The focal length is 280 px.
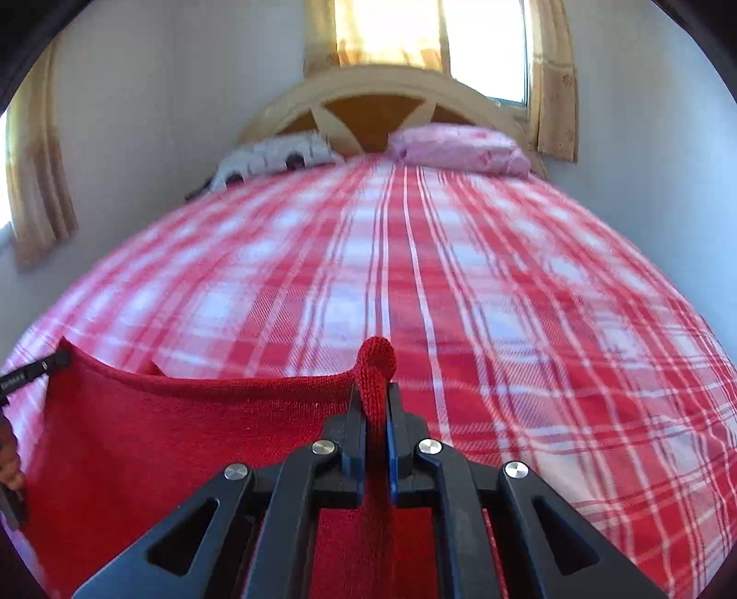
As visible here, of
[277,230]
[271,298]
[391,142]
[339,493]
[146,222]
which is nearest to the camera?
[339,493]

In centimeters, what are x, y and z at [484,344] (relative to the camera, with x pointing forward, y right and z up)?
(24.4, 10.5, -2.7)

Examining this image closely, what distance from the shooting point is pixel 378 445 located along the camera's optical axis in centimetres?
8.8

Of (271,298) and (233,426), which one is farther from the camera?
(271,298)

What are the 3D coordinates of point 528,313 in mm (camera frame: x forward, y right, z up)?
(277, 174, 3)

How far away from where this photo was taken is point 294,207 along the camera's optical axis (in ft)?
2.001

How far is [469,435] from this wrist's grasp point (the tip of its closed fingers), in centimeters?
9.6

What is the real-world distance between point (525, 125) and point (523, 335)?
1.559 meters

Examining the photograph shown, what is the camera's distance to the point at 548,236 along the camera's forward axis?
0.457 metres

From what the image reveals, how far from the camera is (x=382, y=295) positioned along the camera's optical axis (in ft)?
1.022

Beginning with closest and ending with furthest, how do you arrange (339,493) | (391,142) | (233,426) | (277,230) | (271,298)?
(339,493) < (233,426) < (271,298) < (277,230) < (391,142)

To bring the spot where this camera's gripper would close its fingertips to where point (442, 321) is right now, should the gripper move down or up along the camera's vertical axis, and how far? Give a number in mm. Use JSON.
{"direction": "up", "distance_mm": 31}

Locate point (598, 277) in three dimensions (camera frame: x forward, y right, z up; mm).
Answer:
(339, 362, 61)

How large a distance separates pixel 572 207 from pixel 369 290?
77.3 centimetres

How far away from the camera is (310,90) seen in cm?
115.3

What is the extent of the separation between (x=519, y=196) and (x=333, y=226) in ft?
1.881

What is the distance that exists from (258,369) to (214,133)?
1.877 meters

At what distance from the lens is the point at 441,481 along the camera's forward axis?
0.060 metres

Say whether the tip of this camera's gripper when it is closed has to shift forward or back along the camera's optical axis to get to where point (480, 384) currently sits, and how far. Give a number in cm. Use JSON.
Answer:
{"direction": "forward", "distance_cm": 8.2}

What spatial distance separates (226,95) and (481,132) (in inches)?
59.44

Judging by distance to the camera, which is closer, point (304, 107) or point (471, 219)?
point (471, 219)

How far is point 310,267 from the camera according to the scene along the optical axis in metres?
0.372

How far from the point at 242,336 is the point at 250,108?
1.698m

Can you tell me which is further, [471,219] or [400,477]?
[471,219]

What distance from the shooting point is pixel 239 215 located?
1.996 ft

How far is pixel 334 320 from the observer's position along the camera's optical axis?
11.11 inches

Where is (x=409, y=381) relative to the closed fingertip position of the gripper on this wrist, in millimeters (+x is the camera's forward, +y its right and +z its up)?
(89, 30, -16)
